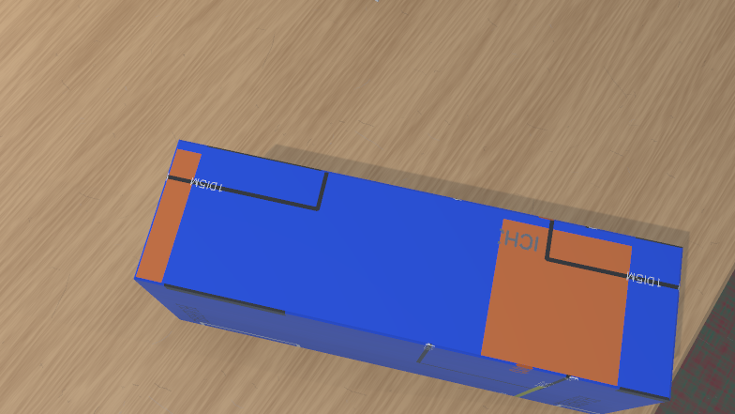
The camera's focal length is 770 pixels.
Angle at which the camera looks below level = 72 deg
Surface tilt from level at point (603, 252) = 0 deg
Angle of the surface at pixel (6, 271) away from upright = 90 deg
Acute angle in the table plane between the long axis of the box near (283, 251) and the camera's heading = 82 deg
